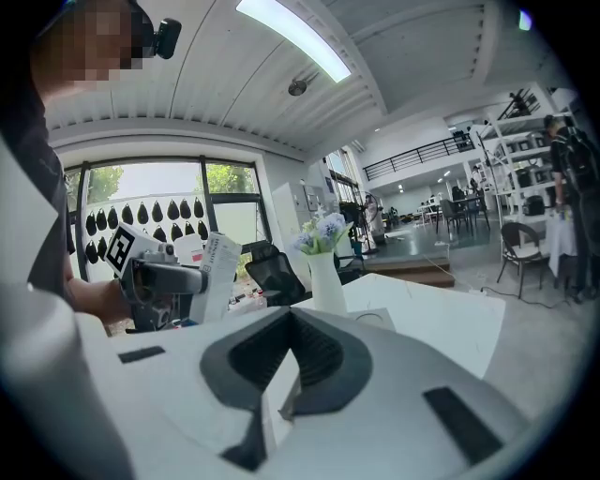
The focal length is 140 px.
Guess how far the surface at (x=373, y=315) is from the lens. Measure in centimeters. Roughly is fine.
38 centimeters
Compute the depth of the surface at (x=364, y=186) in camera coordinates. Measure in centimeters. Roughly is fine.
607 centimeters
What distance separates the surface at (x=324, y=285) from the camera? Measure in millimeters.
359 millimeters
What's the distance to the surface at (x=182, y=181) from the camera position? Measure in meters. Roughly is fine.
1.59 meters
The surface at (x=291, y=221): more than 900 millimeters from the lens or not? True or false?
true
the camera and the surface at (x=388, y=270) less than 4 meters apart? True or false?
true
